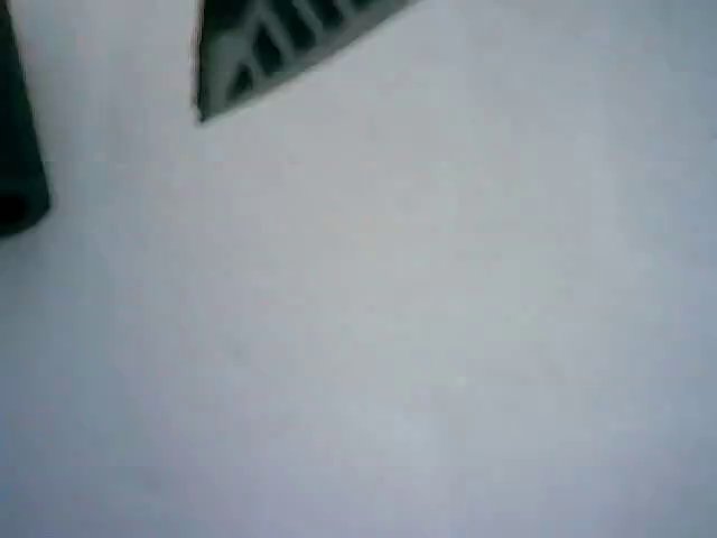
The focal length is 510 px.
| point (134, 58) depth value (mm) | 159 |
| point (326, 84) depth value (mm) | 175 |
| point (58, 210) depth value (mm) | 161 |
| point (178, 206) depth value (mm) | 170 |
